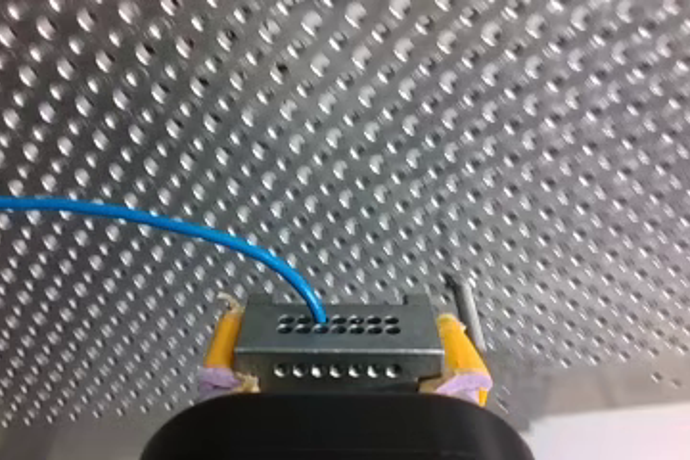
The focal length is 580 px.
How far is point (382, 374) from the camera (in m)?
0.112
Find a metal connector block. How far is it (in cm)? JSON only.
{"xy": [372, 349], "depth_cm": 11.1}
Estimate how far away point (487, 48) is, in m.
0.272
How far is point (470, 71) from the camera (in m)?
0.279
